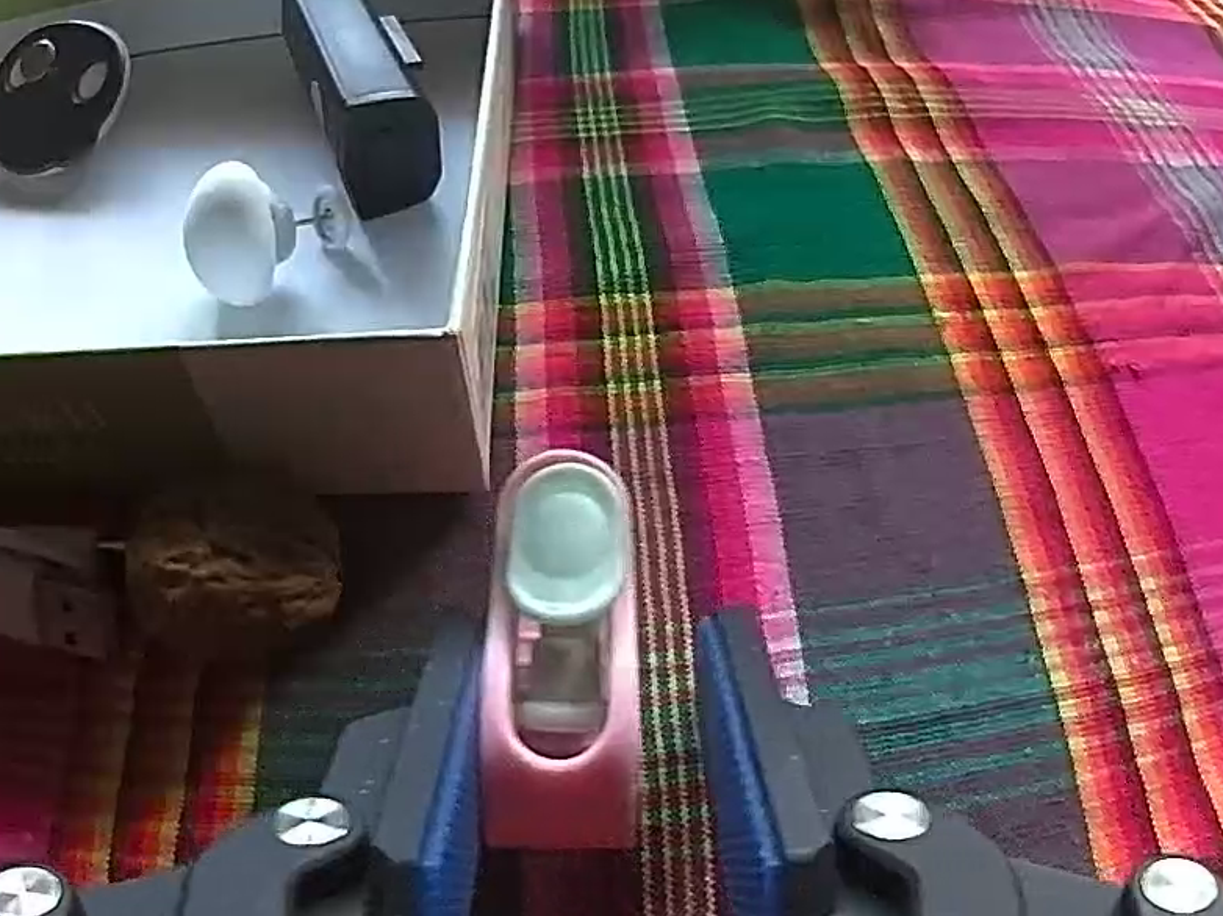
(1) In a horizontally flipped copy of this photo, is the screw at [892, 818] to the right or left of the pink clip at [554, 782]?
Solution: left
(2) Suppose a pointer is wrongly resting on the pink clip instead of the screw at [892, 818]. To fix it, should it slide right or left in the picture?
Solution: right
